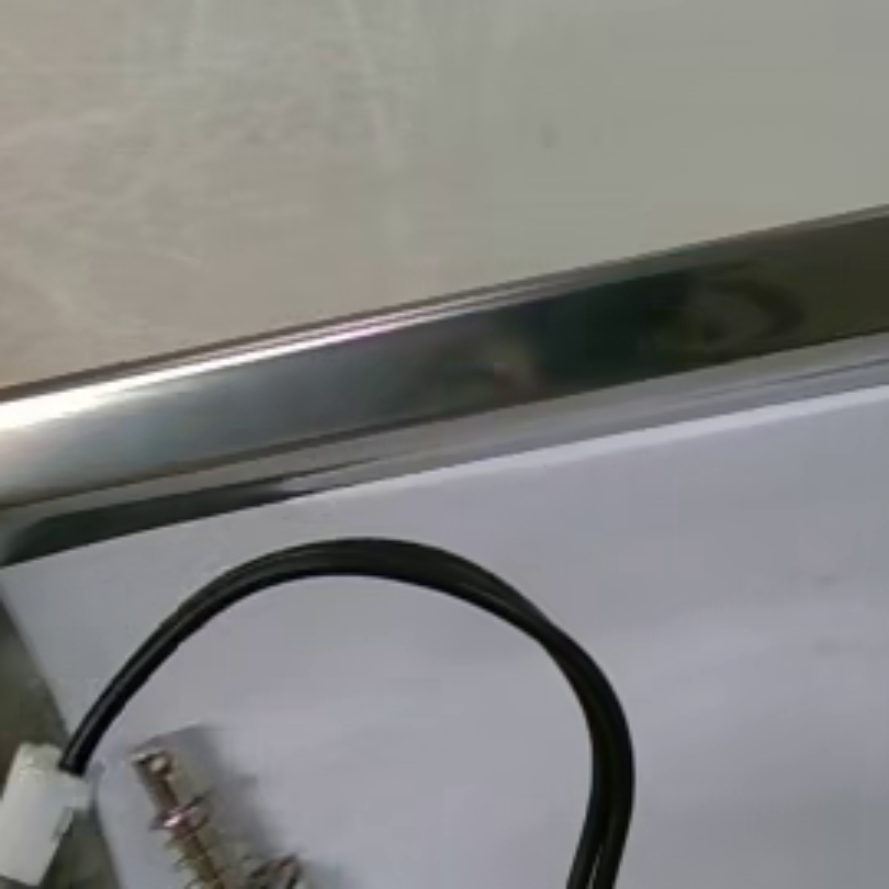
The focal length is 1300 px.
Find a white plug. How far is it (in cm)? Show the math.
Position in the image: (21, 818)
Endpoints: (10, 883), (58, 764)
Span in pixels = √((58 − 10)² + (883 − 764)²) = 128 px
Real span ≈ 1.6 cm
Distance from the camera = focal length × real span / span in pixels = 1300 × 1.6 / 128 = 16.2 cm
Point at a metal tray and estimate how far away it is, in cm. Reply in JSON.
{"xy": [670, 330], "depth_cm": 13.3}
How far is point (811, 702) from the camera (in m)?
0.170
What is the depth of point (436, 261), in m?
0.159
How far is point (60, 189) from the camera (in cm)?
15.8
